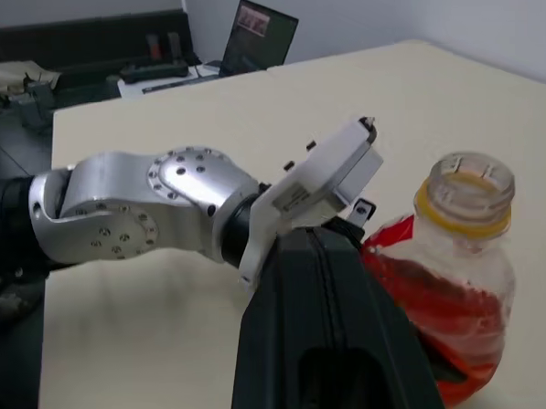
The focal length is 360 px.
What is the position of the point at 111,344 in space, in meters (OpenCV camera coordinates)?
(-0.122, 0.106, 0.270)

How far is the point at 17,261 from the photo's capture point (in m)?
0.232

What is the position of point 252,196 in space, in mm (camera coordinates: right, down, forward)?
(-12, -5, 226)

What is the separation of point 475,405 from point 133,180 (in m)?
0.251

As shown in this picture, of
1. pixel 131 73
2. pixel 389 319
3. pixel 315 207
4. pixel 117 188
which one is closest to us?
pixel 389 319

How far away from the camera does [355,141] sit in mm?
149

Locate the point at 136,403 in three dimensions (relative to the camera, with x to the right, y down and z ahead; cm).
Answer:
(-9.0, 13.1, 23.5)

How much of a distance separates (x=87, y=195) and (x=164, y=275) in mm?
124

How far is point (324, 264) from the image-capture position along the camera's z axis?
2.81 inches

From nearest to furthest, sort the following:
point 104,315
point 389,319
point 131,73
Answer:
point 389,319, point 104,315, point 131,73

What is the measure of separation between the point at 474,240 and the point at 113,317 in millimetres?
264

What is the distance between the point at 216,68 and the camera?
1.135 metres

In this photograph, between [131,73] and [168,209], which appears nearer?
[168,209]

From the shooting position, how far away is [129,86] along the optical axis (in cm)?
102.8

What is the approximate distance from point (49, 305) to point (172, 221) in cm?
16.3

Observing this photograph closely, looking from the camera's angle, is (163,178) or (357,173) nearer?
(357,173)

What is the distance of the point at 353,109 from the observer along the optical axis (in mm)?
558

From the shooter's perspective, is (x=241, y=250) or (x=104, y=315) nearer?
(x=241, y=250)

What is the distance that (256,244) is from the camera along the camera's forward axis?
0.185 m

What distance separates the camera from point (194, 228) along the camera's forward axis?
0.224m

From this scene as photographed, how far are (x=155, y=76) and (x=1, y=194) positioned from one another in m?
0.940

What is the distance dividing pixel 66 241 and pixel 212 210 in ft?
0.319

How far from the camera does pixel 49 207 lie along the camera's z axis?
0.221 m
